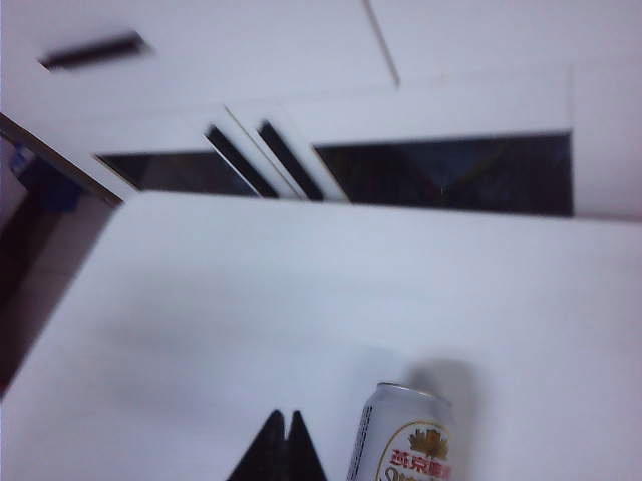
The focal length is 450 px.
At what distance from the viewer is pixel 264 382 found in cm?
42.3

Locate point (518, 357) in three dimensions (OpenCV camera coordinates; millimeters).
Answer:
(144, 89, 344)

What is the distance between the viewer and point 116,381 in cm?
50.1

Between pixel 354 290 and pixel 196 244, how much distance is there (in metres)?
0.230

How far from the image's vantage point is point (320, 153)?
524mm

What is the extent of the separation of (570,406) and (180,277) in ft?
1.365

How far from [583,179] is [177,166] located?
0.519 meters

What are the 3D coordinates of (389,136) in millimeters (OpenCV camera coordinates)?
(63, -103, 459)

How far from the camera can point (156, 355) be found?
0.495m

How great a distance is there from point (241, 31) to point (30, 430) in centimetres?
49.2

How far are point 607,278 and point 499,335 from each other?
0.298 feet

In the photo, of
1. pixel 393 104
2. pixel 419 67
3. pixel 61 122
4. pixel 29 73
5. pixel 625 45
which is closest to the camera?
pixel 625 45

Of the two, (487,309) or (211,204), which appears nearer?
(487,309)

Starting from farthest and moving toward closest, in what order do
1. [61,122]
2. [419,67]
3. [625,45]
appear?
[61,122], [419,67], [625,45]

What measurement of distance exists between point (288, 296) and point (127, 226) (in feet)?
0.999

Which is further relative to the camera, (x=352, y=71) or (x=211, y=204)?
(x=211, y=204)

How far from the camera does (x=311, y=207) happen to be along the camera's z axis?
510 millimetres

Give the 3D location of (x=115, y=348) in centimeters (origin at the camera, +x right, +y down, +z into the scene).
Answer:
(-24.2, 12.6, 52.7)

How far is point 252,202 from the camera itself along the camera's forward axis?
0.556m

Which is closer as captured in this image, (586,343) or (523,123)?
(586,343)

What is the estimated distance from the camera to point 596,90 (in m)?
0.339

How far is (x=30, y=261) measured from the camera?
2.145 m

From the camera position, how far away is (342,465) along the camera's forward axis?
1.170ft
